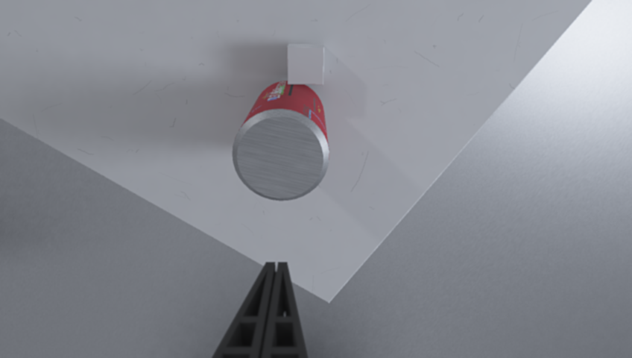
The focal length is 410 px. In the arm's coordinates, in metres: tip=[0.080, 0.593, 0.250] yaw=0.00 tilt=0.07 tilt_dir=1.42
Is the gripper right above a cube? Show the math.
Cube: at (305, 63)
Where the gripper would land: (297, 115)
Offset right in the picture ≈ 0.005 m
Offset up in the picture ≈ 0.022 m
Picture right, in the arm's axes = (cos(yaw), sin(yaw)) = (cos(0.00), sin(0.00)) = (1.000, 0.000)
Picture up, in the arm's axes = (-sin(yaw), cos(yaw)) = (0.000, 1.000)
Move = offset right × picture right + offset up × picture up = 0.005 × (1.000, 0.000) + 0.022 × (0.000, 1.000) = (0.005, 0.022) m
New position = tip + move = (0.080, 0.593) + (0.005, 0.022) = (0.085, 0.615) m
Distance to move = √(0.005² + 0.022²) = 0.023 m
Lined up (within 0.02 m)? 0.023 ≥ 0.02, so no
